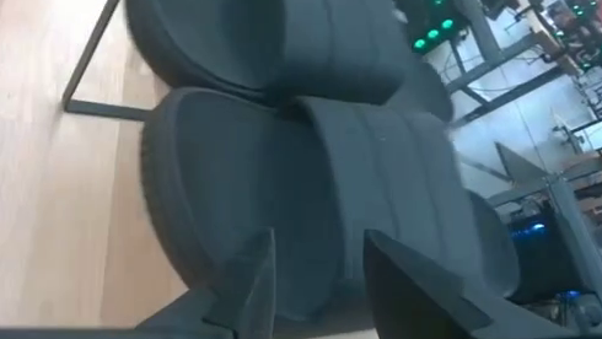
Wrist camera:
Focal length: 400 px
Which of these two is further from the camera: the spot at pixel (64,188), the spot at pixel (365,38)?
The spot at pixel (64,188)
Which of these two is further from the camera: the spot at pixel (547,65), the spot at pixel (183,0)?
The spot at pixel (547,65)
Which of these two is further from the camera: the spot at pixel (574,107), the spot at pixel (256,42)?
The spot at pixel (574,107)
